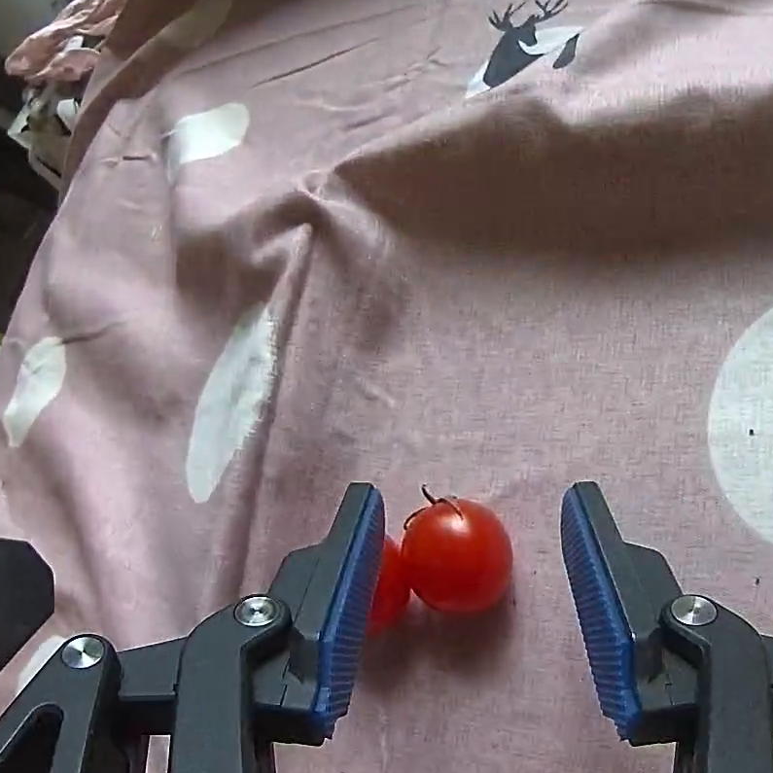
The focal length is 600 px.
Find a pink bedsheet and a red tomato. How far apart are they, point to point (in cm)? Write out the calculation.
Pink bedsheet: pixel (725, 101), depth ≈ 14.4 cm
Red tomato: pixel (455, 540), depth ≈ 13.4 cm
Difference across the image ≈ 13.4 cm
Depth difference = 14.4 − 13.4 = 1.0 cm
Straight-line distance = √(difference across the image² + depth difference²) = √(13.4² + 1.0²) = 13.4 cm
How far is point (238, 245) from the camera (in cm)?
19.7
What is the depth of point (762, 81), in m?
0.141
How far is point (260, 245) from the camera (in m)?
0.191
